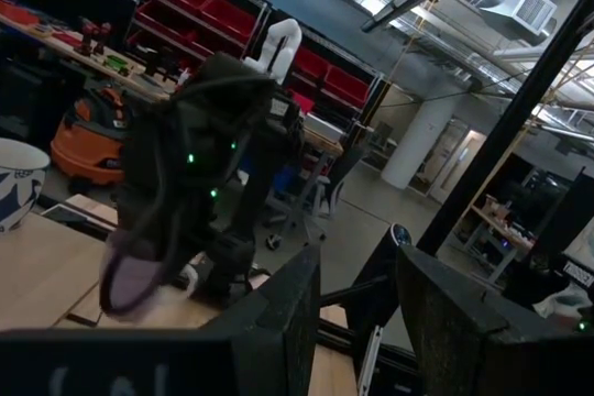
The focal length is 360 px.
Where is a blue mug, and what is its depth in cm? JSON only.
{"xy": [11, 163], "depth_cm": 44.5}
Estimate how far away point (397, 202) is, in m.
5.412
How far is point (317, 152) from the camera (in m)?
2.960
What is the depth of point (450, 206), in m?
0.742
